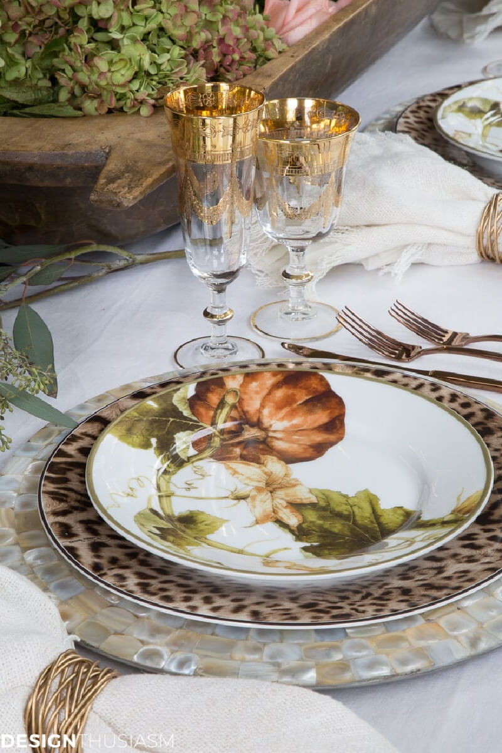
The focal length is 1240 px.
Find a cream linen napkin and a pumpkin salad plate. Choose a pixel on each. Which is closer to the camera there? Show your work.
Cream linen napkin: pixel (389, 214), depth ≈ 90.6 cm
Pumpkin salad plate: pixel (288, 474), depth ≈ 68.1 cm
Comparison: 68.1 < 90.6
Answer: pumpkin salad plate
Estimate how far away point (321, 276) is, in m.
0.890
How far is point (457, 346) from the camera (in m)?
0.805
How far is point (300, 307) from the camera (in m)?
0.865
